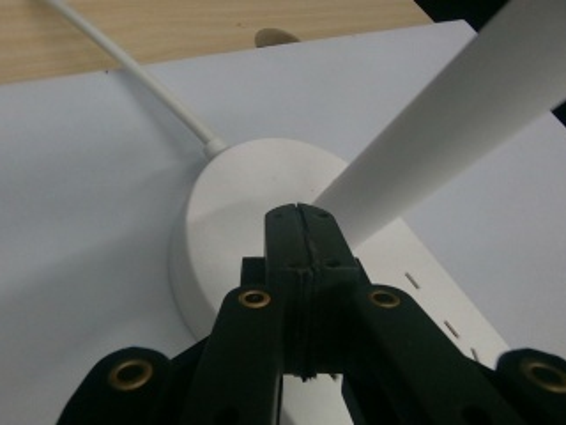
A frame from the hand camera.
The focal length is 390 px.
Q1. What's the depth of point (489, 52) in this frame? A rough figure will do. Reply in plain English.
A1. Close to 0.08 m.

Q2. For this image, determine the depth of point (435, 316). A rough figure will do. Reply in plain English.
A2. Roughly 0.16 m.

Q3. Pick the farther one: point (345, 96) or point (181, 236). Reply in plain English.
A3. Probably point (345, 96).

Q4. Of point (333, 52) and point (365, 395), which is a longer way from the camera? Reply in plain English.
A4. Farther: point (333, 52)

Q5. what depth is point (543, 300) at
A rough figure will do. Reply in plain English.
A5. About 0.25 m from the camera.

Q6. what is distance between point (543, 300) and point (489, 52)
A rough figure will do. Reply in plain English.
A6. Looks like 0.22 m.

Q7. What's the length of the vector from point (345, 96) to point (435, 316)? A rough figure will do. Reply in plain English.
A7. About 0.16 m.

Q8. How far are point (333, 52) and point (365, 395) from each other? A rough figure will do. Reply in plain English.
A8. That's roughly 0.26 m.

